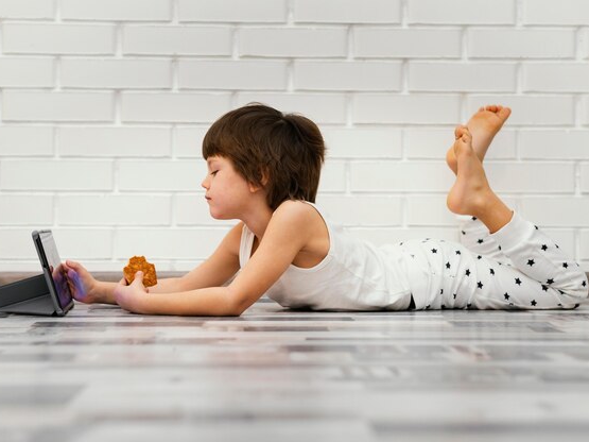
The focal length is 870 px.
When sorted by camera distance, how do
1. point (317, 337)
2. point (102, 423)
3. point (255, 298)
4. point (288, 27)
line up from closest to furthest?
point (102, 423)
point (317, 337)
point (255, 298)
point (288, 27)

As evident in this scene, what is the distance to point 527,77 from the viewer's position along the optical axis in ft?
8.66

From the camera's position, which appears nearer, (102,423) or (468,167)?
(102,423)

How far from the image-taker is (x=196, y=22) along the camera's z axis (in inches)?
102

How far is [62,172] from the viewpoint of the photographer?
259 cm

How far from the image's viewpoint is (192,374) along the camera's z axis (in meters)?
1.22

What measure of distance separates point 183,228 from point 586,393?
166 centimetres

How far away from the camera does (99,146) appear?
2586mm

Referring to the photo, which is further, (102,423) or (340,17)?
(340,17)

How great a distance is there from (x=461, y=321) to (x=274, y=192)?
20.7 inches

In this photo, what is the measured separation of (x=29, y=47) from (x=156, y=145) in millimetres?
480

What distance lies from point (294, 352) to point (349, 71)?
4.47 ft

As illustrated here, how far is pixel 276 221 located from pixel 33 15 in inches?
45.4

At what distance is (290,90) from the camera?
8.52ft

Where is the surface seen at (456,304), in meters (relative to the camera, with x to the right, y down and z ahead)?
(0.42, 0.22, 2.25)

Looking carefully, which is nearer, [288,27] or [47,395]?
[47,395]

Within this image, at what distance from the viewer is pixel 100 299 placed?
217 cm

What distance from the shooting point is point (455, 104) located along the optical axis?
103 inches

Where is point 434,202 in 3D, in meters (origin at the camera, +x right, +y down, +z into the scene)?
(0.42, -0.06, 2.61)

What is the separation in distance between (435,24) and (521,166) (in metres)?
0.50

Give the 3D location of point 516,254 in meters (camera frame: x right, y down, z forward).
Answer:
(0.55, 0.08, 2.17)

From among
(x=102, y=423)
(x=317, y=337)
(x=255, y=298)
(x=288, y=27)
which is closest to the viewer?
(x=102, y=423)

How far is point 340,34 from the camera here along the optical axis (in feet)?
8.51
